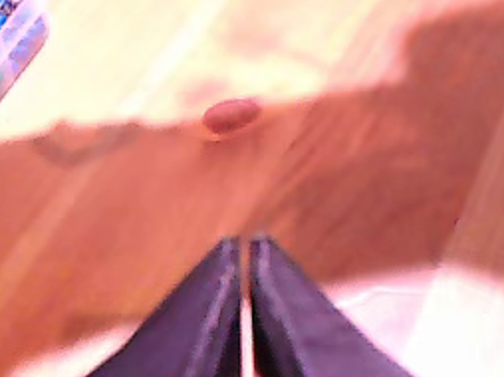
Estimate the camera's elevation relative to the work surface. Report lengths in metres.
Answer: 0.194
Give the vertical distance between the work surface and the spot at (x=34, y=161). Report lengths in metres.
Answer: 0.000
